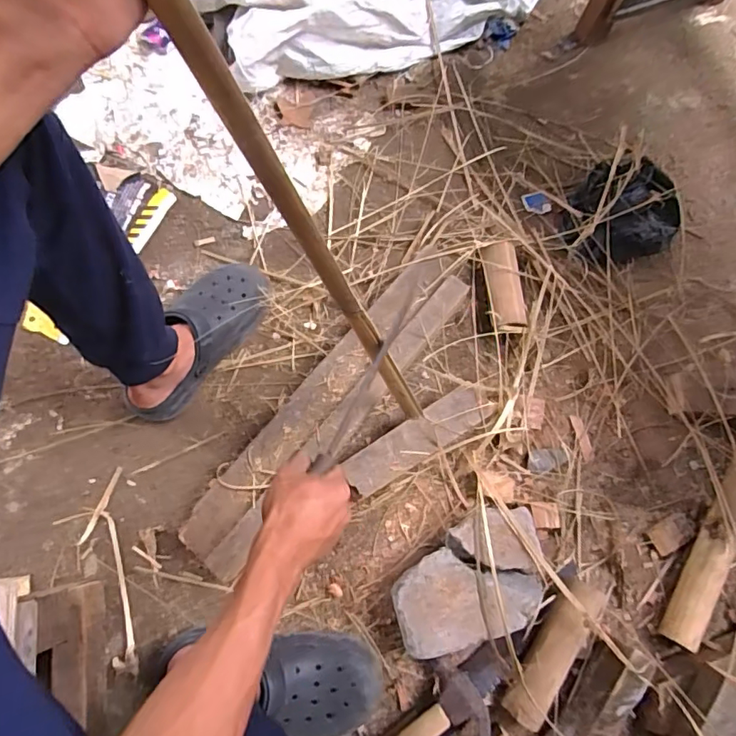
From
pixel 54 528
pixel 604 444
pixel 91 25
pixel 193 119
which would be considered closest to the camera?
pixel 91 25

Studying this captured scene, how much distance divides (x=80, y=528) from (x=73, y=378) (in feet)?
0.746

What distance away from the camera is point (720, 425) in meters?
0.748

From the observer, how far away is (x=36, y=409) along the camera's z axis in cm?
76.3

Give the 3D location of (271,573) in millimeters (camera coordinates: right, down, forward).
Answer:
(-78, 164, 413)

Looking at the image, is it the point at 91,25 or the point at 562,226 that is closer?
the point at 91,25

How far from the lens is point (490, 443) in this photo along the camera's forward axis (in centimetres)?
76.5

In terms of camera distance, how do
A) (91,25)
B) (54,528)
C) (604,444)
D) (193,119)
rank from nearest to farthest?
(91,25)
(54,528)
(604,444)
(193,119)

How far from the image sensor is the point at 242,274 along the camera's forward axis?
2.548 feet

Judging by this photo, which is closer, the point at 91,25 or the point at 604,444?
the point at 91,25

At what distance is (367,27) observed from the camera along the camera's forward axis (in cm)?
86.7

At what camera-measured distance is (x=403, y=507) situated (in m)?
0.742

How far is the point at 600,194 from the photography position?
2.556 ft

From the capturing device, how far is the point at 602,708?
0.627 meters

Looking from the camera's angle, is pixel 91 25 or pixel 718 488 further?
pixel 718 488

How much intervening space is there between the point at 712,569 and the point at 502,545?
284 millimetres

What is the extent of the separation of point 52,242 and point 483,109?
0.764 m

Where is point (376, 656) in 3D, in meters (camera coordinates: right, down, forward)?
(0.011, 0.371, 0.671)

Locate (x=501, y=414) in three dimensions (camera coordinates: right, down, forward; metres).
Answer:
(0.193, 0.066, 0.747)

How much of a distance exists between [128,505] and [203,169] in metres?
0.568

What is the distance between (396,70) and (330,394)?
612 mm

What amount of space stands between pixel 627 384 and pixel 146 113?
941 millimetres

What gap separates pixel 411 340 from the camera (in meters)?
0.745
